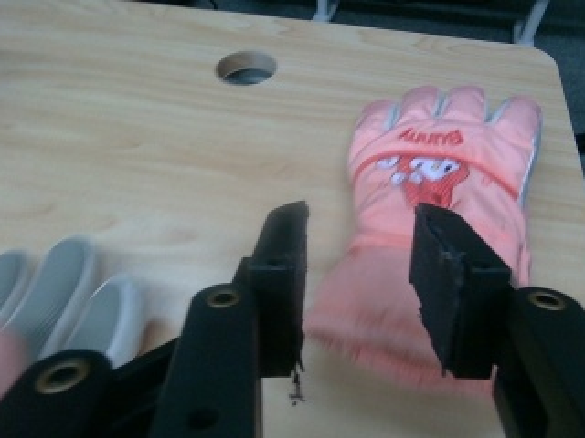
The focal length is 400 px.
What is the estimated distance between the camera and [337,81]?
314mm

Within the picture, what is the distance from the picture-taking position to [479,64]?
0.32 meters

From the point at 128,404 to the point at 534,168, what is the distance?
0.879 ft

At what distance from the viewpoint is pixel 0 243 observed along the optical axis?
0.23m

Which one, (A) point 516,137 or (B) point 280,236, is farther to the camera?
(A) point 516,137

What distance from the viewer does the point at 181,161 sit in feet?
0.88

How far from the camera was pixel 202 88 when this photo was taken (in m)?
0.31

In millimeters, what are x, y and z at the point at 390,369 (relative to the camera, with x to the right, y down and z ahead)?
(44, 68, 176)

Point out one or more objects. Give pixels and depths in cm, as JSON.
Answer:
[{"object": "palm-up glove", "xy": [52, 294], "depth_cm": 19.5}]

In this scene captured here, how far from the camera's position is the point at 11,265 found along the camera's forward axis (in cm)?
20.4

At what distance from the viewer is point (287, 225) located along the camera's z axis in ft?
0.30

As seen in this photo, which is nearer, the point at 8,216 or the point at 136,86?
the point at 8,216

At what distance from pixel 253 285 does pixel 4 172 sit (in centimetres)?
26.8

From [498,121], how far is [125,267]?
0.723ft

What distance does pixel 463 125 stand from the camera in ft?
0.68

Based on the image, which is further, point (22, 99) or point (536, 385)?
point (22, 99)

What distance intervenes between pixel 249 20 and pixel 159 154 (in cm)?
18.1

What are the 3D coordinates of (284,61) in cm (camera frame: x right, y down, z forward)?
(-0.6, -13.2, 33.3)
